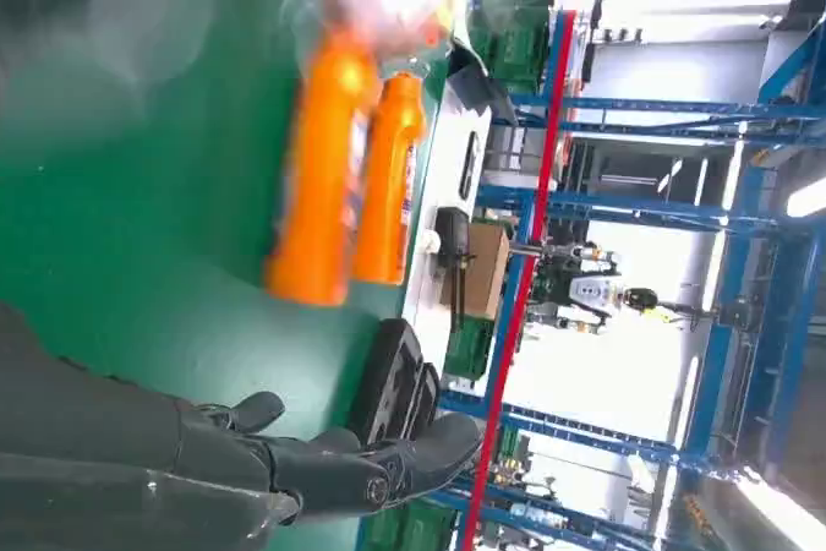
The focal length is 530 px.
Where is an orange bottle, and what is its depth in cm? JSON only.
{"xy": [378, 266], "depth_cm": 64.6}
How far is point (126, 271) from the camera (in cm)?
35.0
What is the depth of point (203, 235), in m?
0.418
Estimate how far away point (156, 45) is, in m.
0.336
